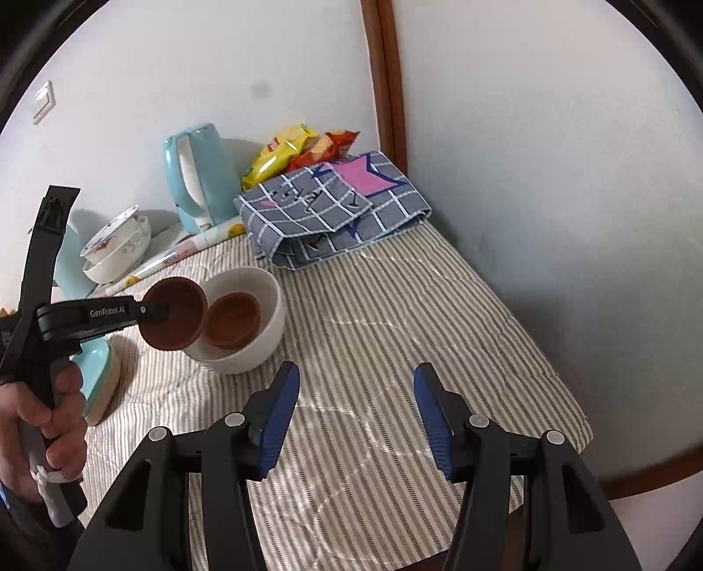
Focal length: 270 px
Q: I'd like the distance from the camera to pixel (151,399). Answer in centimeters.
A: ~24.5 cm
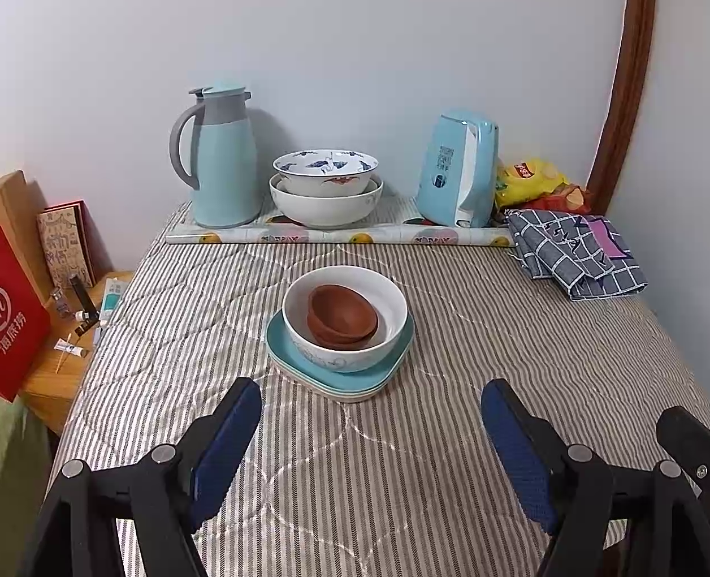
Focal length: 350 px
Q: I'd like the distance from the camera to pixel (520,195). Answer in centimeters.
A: ~62.6 cm
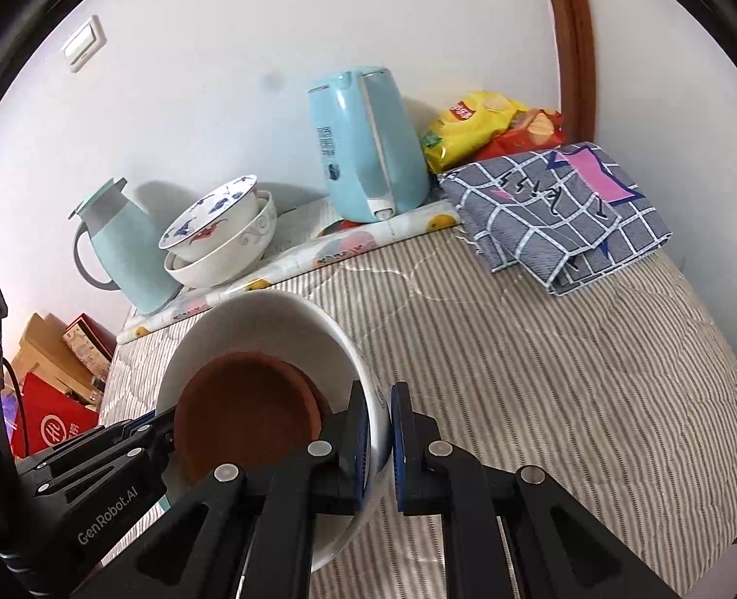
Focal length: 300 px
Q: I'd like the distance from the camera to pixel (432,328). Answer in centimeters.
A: ~28.1 cm
